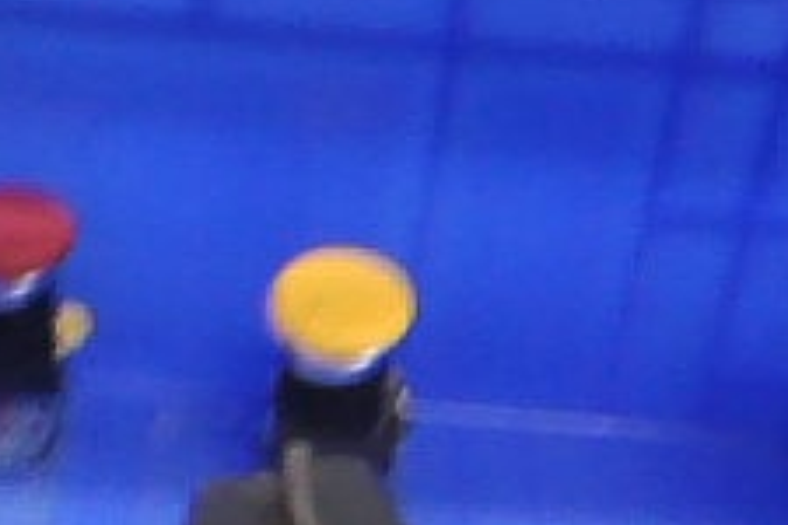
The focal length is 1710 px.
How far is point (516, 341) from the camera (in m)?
0.505
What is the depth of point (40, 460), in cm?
48.9
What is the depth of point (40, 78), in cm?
46.7
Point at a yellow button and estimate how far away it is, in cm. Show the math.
Position in the image: (341, 306)
Edges: (271, 304), (415, 304)
Size in the image = 415 - 271 = 144 px
True size ≈ 3.7 cm
Distance from the camera = focal length * true size / size in the image = 1710 * 3.7 / 144 = 43.9 cm
